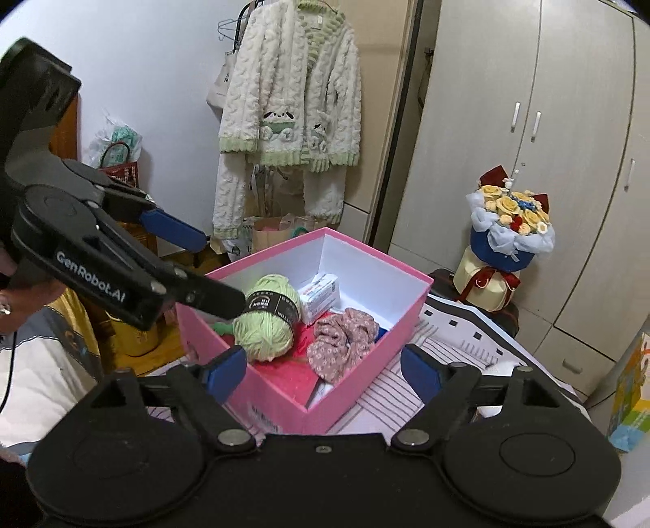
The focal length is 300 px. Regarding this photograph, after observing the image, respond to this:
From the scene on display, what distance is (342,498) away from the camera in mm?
41

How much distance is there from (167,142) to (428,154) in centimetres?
117.6

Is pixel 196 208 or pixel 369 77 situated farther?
pixel 196 208

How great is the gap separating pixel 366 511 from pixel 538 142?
3.379 feet

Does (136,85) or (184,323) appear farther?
(136,85)

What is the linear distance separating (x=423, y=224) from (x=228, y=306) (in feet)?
3.264

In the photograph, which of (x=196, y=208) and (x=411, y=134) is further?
(x=196, y=208)

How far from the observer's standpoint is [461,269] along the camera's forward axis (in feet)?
2.752

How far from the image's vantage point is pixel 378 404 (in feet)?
1.181

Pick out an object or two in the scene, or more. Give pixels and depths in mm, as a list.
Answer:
- fleece jacket (293, 89): 863 mm
- yarn (268, 325): 344 mm

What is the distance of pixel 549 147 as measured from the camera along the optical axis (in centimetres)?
66.6

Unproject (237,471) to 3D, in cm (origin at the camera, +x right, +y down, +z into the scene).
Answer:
(-1.6, 3.5, 4.7)

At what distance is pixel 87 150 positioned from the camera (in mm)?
929

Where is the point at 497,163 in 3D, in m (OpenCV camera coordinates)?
(0.555, -0.378, 0.797)

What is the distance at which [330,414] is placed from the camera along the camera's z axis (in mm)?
281

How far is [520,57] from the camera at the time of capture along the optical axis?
23.24 inches

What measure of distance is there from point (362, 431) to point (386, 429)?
0.031m

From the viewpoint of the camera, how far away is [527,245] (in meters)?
0.616
